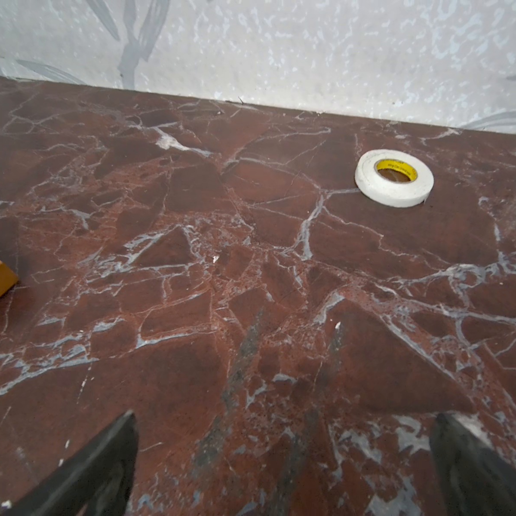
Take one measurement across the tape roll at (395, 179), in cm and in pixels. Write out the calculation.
True size ≈ 7.1 cm
Edge pixels: (357, 164), (429, 192)
Size in the image = sqrt((429 - 357)^2 + (192 - 164)^2) = 77 px
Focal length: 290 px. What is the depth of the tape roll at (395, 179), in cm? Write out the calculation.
Depth = focal length * true size / size in the image = 290 * 7.1 / 77 = 26.7 cm
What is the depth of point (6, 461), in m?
0.144
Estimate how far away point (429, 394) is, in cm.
17.2
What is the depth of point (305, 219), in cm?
25.4
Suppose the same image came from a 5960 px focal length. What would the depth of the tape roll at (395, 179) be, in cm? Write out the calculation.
Depth = focal length * true size / size in the image = 5960 * 7.1 / 77 = 549.6 cm
